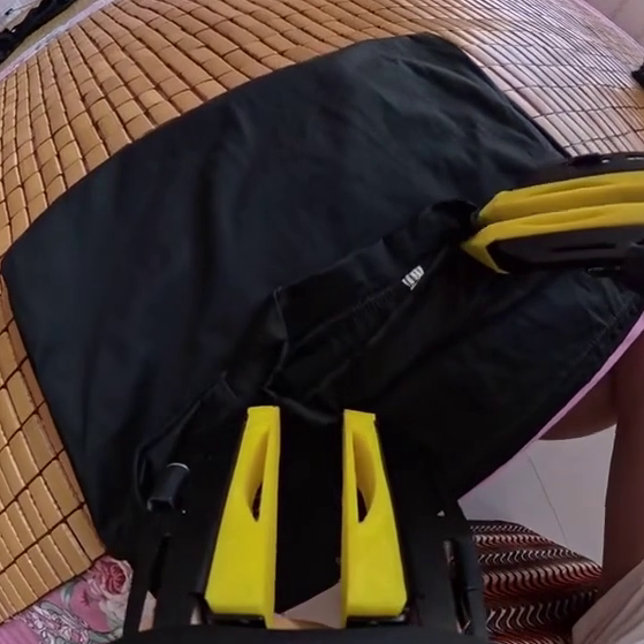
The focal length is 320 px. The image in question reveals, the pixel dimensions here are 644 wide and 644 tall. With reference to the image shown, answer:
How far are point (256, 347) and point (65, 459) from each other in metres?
0.168

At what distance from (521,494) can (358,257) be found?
0.817m

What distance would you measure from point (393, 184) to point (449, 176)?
4.3cm

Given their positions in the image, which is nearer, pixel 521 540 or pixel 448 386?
pixel 448 386

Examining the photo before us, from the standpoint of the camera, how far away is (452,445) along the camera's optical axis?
176 mm

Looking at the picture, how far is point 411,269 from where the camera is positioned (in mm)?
187

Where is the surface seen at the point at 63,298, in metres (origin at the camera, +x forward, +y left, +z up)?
(0.182, 0.174, 0.026)

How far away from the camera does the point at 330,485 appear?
0.535 ft

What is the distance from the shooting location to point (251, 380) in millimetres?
168

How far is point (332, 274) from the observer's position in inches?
7.24

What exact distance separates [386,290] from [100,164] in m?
0.284

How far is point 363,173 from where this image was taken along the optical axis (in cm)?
20.8

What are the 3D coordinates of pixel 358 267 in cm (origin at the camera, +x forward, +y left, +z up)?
(18.6, -2.1, 3.1)

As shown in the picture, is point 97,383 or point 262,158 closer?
point 97,383

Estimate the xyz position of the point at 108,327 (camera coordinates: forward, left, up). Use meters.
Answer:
(0.179, 0.132, 0.003)

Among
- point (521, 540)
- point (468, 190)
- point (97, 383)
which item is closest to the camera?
point (97, 383)

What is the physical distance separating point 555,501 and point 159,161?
41.37 inches

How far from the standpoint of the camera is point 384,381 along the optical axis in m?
0.176

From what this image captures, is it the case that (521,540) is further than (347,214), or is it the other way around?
(521,540)

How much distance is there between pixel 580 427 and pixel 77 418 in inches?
22.62

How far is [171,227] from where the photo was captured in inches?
7.76

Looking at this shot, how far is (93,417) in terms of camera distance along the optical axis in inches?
6.45

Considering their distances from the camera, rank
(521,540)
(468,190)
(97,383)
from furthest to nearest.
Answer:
(521,540) → (468,190) → (97,383)
